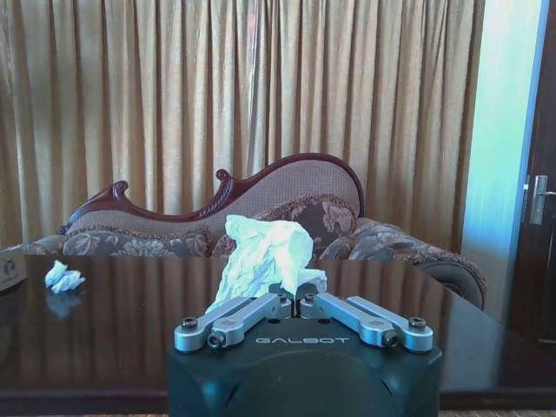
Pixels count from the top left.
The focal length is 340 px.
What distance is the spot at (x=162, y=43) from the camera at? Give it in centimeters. I'd estimate 227.9 centimeters.
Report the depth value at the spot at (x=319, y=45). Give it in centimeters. Its depth is about 237.6 centimeters.
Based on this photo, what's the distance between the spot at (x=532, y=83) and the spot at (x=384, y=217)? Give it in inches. roughly 47.2 inches
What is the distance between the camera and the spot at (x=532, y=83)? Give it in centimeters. 165.0 centimeters from the camera.
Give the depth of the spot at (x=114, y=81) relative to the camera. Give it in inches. I'd say 90.2 inches.
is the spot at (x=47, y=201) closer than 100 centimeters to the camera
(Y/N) N
